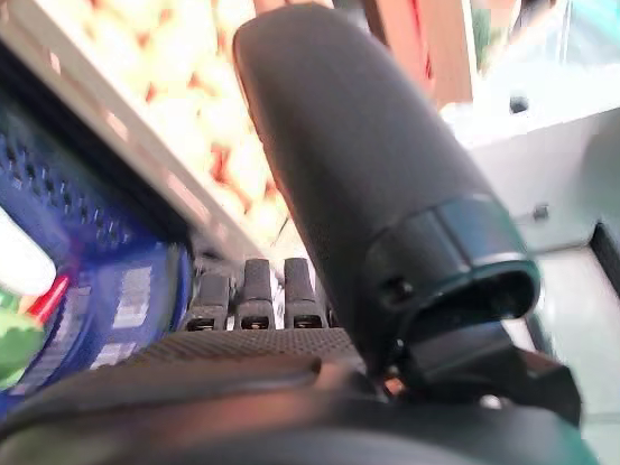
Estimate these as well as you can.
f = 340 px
Which is the closer of the two, pixel (139, 334) or pixel (399, 43)?
pixel (139, 334)
How far is pixel (450, 101) from where the picture was taken (millimeters)? No need to be exact.
574
Who's closer to the camera, pixel (442, 381) or pixel (65, 368)?
pixel (442, 381)
